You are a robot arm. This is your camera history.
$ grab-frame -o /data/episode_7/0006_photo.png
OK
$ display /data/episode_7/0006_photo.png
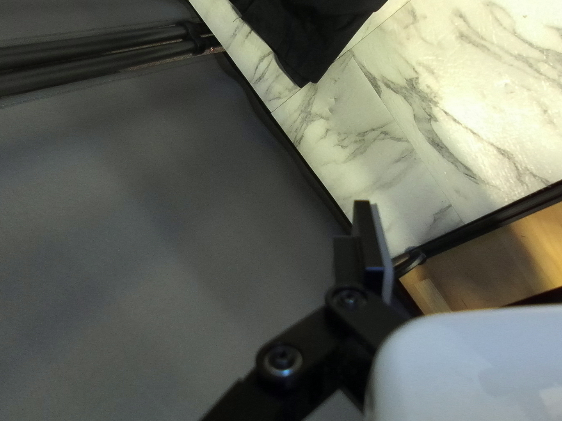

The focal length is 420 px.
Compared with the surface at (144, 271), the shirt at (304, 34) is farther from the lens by 0.181 m.
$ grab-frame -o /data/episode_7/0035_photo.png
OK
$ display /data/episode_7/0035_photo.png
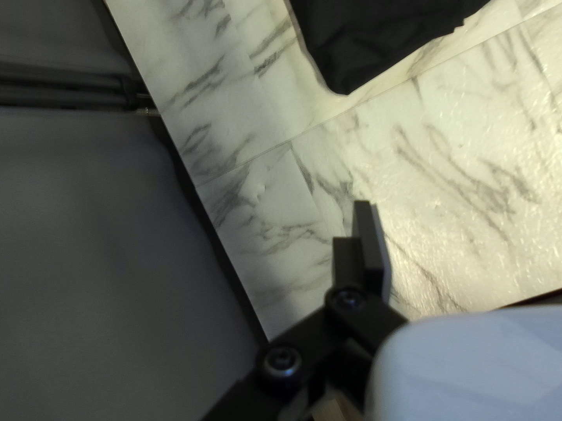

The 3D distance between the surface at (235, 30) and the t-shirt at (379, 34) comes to 0.191 m.
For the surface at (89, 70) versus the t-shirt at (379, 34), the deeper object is the surface at (89, 70).
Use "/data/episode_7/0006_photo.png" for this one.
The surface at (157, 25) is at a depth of 0.609 m.
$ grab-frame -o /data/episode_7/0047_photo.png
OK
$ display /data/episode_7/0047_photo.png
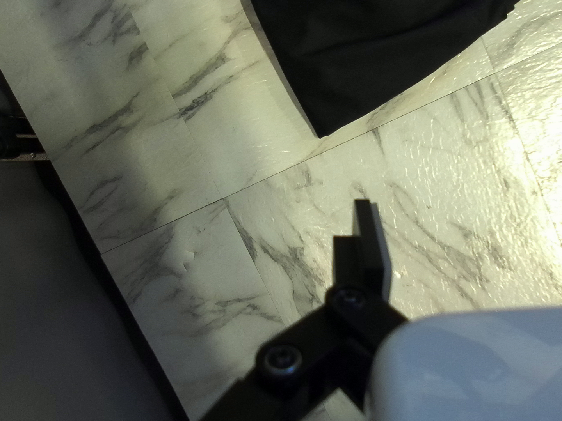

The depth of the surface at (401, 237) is 0.444 m.
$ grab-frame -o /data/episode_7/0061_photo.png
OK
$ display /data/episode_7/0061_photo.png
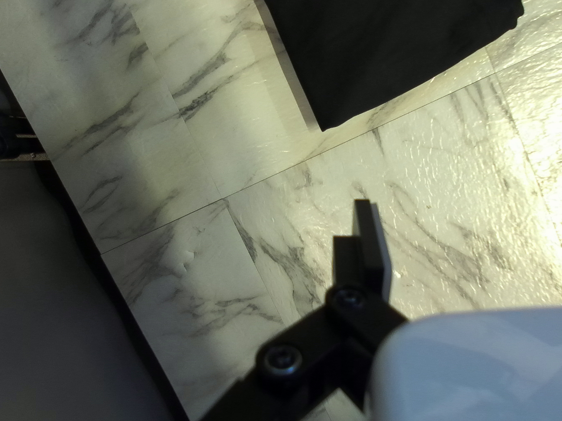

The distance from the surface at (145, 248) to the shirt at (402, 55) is 0.334 m.
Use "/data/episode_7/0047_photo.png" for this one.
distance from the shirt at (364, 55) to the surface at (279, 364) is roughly 0.362 m
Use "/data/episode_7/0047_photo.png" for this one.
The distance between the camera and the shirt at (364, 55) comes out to 0.399 m.
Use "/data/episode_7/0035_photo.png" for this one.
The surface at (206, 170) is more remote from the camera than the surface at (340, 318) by 0.514 m.
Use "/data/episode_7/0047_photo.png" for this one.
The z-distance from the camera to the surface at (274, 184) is 0.457 m.
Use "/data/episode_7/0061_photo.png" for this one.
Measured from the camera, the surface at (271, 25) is 0.436 m away.
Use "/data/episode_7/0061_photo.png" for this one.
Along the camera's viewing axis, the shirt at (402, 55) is 0.394 m out.
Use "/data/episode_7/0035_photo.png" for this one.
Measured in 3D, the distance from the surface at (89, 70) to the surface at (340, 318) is 0.571 m.
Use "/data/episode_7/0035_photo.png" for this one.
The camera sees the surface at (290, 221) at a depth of 0.588 m.
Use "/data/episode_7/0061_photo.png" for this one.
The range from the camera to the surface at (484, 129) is 0.417 m.
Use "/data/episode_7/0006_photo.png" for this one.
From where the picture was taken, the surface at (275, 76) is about 0.647 m away.
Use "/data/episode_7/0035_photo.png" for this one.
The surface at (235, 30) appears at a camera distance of 0.567 m.
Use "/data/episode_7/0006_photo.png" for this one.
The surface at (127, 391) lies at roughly 0.354 m from the camera.
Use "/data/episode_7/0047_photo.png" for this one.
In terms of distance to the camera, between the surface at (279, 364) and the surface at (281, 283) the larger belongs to the surface at (281, 283).
